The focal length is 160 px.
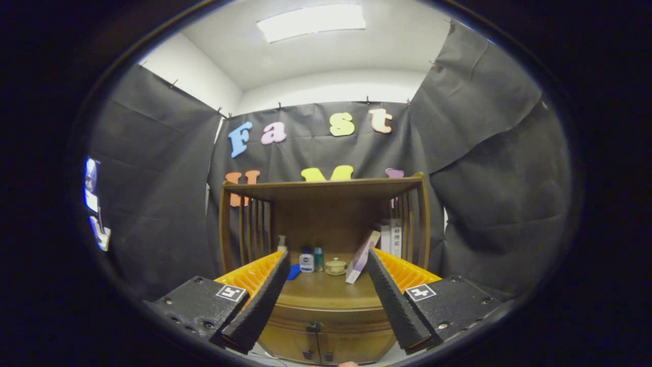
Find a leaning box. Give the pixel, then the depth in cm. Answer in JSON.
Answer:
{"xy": [362, 256], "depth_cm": 49.2}

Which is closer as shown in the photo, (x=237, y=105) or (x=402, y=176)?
(x=402, y=176)

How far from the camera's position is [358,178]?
1061 millimetres

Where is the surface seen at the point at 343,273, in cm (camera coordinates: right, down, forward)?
(5.1, 39.8, 56.0)

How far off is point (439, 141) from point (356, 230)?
0.82 meters

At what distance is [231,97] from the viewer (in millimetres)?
1994

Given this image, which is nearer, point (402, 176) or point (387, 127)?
point (402, 176)

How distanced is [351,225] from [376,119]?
102.8 cm

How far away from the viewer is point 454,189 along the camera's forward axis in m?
0.74

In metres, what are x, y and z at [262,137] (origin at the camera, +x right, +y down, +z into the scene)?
(-0.581, -0.470, 1.249)

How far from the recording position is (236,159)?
1170 mm

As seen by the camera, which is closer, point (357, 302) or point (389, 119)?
point (357, 302)

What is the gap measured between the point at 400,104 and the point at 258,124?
4.429 ft

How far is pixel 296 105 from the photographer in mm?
1389

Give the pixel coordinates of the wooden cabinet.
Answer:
(321, 325)

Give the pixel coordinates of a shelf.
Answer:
(324, 189)

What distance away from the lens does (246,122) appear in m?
1.34

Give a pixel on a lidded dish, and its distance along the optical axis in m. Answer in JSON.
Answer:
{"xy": [336, 266], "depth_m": 0.561}

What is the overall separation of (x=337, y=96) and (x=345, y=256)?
6.491 feet

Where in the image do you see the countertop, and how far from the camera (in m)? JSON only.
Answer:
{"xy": [321, 288], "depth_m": 0.446}

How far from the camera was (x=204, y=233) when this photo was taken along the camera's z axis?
908 mm

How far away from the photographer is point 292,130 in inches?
49.46

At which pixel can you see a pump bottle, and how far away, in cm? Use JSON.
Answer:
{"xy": [281, 243], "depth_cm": 65.4}
